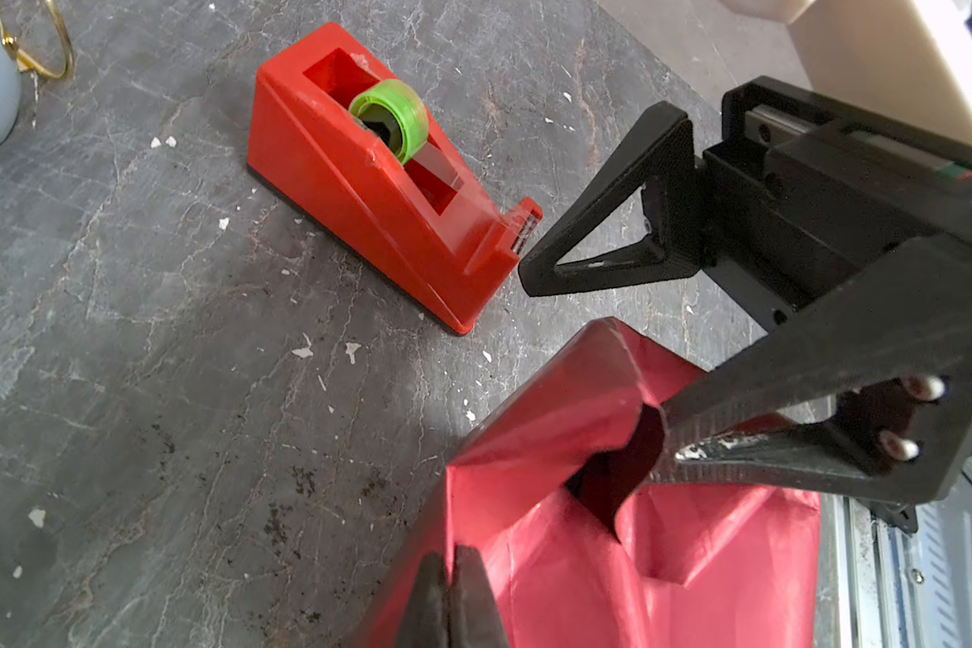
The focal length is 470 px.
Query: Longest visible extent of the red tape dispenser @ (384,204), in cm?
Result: 14.2
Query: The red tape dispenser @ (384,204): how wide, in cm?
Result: 7.7
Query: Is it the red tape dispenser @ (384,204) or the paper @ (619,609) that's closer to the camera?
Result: paper
